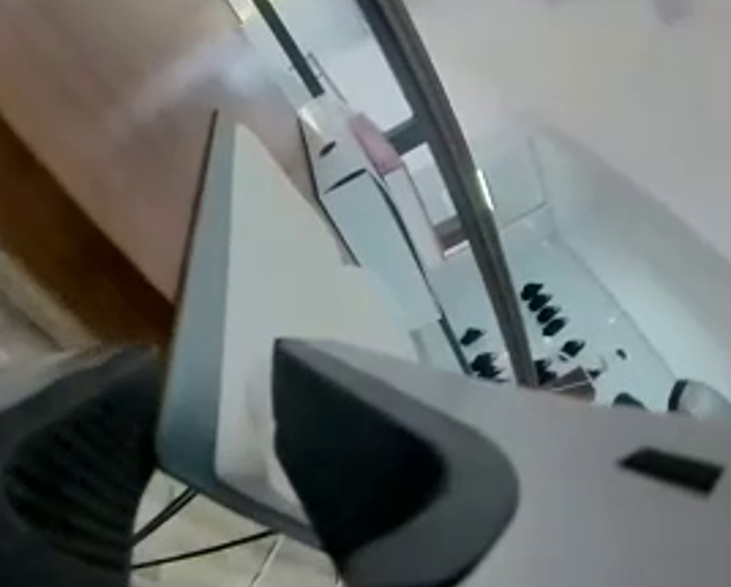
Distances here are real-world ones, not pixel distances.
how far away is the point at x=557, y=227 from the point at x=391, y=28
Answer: 4.69 m
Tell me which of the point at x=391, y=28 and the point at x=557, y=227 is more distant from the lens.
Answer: the point at x=557, y=227
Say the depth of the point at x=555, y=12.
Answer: 3.89 m
